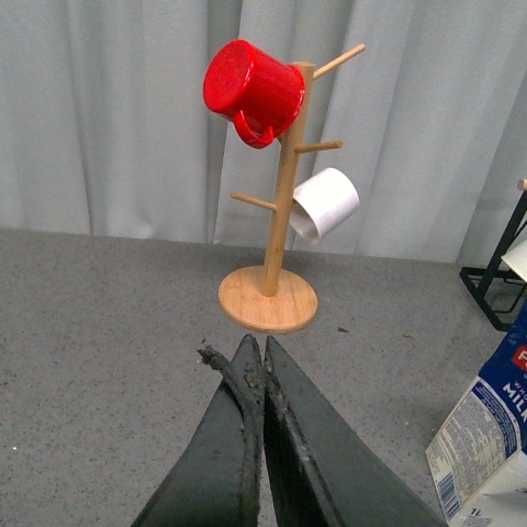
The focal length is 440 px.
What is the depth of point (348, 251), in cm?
70.2
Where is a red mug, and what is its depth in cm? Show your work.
Pixel: (251, 90)
Edges: (206, 71), (295, 118)
Apparent size = √((295 − 206)² + (118 − 71)²) = 101 px
True size ≈ 9.3 cm
Depth = focal length × true size ÷ apparent size = 440 × 9.3 ÷ 101 = 40.5 cm
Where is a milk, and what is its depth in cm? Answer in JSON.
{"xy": [509, 429], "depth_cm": 30.8}
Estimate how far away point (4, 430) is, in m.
0.397
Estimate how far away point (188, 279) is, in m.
0.613
